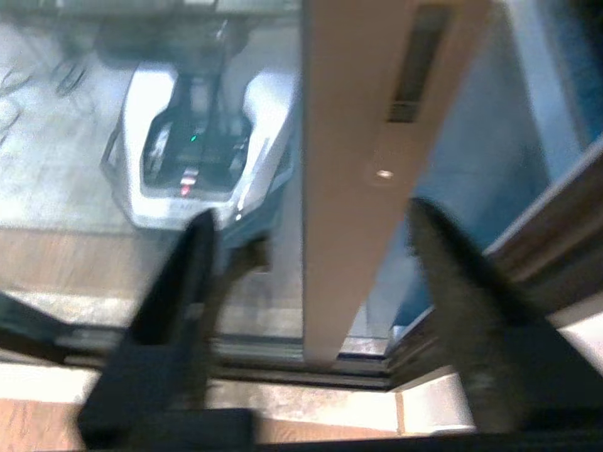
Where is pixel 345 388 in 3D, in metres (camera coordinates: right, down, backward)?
(0.128, 0.467, -1.171)

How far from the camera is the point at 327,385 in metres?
1.17

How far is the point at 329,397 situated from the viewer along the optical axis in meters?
1.17

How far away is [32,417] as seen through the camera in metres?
1.19

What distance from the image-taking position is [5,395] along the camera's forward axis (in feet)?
3.99

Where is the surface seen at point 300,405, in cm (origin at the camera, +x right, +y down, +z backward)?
(-0.2, 51.1, -115.4)

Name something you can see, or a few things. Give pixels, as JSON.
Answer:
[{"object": "floor track", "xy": [259, 363]}, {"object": "stile", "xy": [346, 189]}]

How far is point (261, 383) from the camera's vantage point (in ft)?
3.84

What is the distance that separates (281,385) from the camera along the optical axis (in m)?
1.17

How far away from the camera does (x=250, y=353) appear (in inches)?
46.97

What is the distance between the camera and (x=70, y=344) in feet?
4.00
